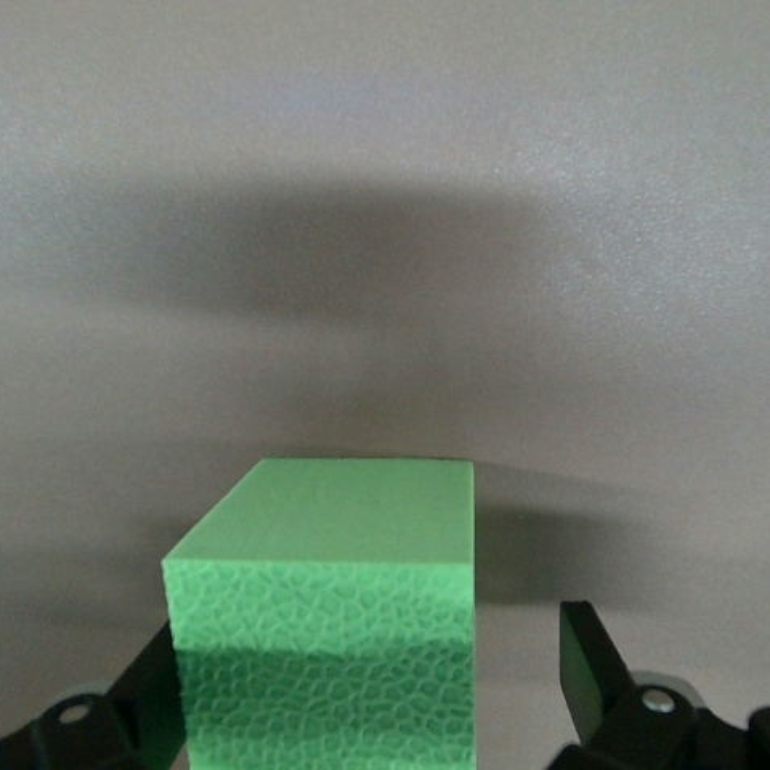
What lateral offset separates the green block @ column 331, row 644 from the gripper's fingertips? left 0.8 cm
